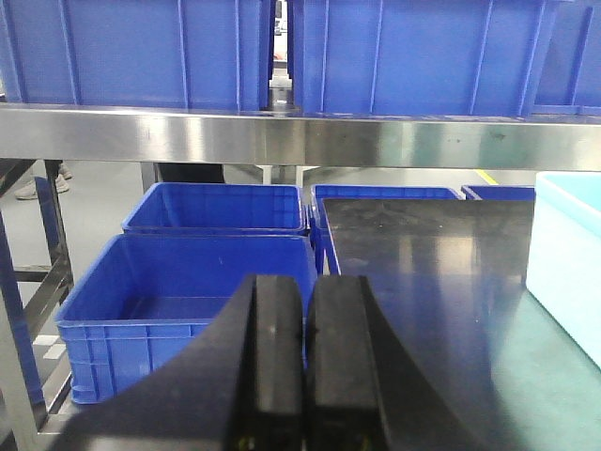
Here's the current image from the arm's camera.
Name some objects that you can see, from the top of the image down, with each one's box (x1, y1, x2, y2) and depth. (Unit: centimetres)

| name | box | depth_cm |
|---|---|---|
| blue plastic crate | [292, 0, 559, 116] | 59.8 |
| blue plastic crate | [0, 0, 273, 110] | 57.1 |
| blue plastic crate | [534, 0, 601, 115] | 72.7 |
| white plastic bin | [526, 172, 601, 367] | 35.0 |
| blue plastic crate | [123, 183, 308, 235] | 124.6 |
| blue plastic crate | [56, 234, 316, 403] | 97.8 |

